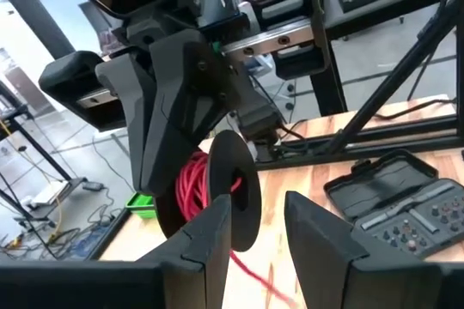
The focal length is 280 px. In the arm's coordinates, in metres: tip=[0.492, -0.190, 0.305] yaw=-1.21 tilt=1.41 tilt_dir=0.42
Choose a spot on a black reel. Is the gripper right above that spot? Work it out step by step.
Black reel: pixel (238, 196)
Spot straight below the gripper: below the picture
Error right in the picture: about -0.019 m
Error up in the picture: about 0.043 m
Picture right, in the arm's axes = (cos(yaw), sin(yaw)) = (cos(-1.21), sin(-1.21)) = (0.353, -0.936)
Picture up, in the arm's axes = (-sin(yaw), cos(yaw)) = (0.936, 0.353)
Move = error right * picture right + error up * picture up = -0.019 * (0.353, -0.936) + 0.043 * (0.936, 0.353) = (0.034, 0.033) m
Target = tip + move = (0.492, -0.190) + (0.034, 0.033) = (0.526, -0.157) m
Length of the move = sqrt(0.034^2 + 0.033^2) = 0.047 m
Lined up (within 0.02 m)? 0.047 >= 0.02, so no
